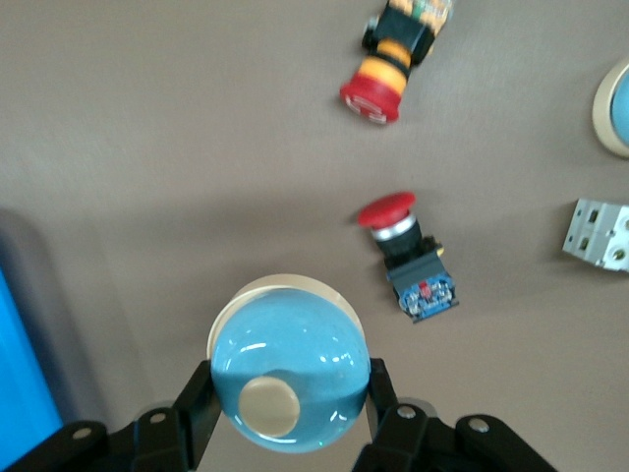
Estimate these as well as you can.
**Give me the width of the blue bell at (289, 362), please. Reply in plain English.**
In reality, the blue bell at (289, 362) is 5.4 centimeters wide.

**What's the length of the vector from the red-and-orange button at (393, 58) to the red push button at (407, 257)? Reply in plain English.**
The red push button at (407, 257) lies at a distance from the red-and-orange button at (393, 58) of about 11.5 centimeters.

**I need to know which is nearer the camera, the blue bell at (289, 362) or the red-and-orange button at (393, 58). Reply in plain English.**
The nearer to the camera, of the blue bell at (289, 362) and the red-and-orange button at (393, 58), is the blue bell.

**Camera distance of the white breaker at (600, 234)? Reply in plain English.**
The white breaker at (600, 234) is at a depth of 21.8 centimeters.

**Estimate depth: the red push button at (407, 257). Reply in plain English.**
Looking through the camera, the red push button at (407, 257) is about 23.4 centimeters away.

